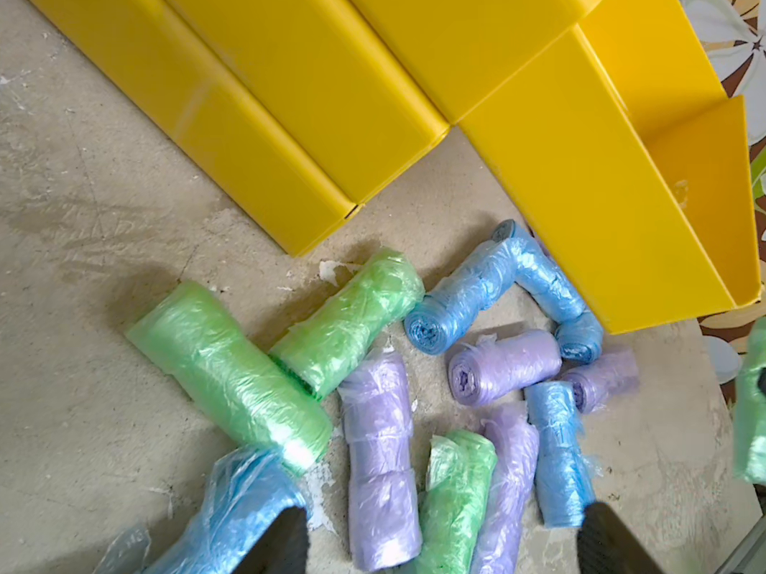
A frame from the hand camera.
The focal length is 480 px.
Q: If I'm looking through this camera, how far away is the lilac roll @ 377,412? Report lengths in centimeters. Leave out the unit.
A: 27.3
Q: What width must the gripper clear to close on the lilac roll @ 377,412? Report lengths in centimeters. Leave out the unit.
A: 3.2
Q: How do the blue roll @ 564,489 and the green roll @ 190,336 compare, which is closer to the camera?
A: green roll
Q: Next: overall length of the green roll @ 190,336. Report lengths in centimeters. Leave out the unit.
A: 10.1
